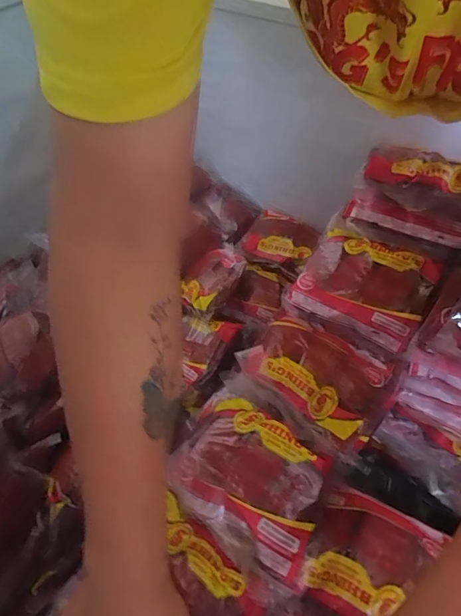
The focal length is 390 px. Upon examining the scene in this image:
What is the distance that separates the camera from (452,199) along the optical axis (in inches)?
13.83

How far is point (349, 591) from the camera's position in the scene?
0.922 feet

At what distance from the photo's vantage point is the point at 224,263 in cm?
51.5

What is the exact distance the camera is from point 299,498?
0.305m

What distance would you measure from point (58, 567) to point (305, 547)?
0.848 ft

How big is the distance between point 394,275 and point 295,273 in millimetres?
175

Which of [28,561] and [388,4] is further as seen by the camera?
[28,561]

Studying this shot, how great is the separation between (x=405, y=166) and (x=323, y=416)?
243mm

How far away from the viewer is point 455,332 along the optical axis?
11.63 inches

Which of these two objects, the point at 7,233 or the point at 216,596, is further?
the point at 7,233

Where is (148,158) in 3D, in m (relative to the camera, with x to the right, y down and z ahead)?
(-0.047, -0.085, 0.223)

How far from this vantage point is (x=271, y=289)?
0.527m

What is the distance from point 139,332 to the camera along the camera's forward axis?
0.237m

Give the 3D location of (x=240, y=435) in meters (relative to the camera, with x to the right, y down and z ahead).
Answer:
(0.008, 0.109, 0.334)

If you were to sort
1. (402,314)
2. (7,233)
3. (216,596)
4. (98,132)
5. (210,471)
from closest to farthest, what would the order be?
(98,132) → (216,596) → (210,471) → (402,314) → (7,233)

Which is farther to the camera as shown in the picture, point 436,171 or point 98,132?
point 436,171

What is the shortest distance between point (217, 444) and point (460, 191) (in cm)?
31.0

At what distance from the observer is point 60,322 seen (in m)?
0.236

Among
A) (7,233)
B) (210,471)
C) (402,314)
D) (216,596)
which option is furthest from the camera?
(7,233)

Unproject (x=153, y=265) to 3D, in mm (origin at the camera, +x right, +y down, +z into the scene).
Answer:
(-47, -26, 239)

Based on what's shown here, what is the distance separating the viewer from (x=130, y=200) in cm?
23.0

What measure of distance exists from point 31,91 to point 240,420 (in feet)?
1.597

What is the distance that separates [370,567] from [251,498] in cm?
9.8
